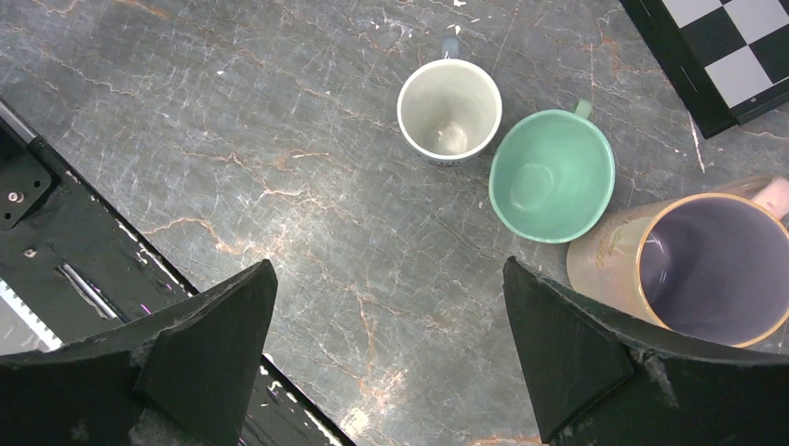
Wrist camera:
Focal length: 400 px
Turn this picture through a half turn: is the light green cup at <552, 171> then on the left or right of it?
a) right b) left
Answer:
b)
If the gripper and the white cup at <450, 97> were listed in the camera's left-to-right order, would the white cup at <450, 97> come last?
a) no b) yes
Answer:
b)
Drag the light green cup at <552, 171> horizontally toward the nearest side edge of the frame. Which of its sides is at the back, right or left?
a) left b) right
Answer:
a)
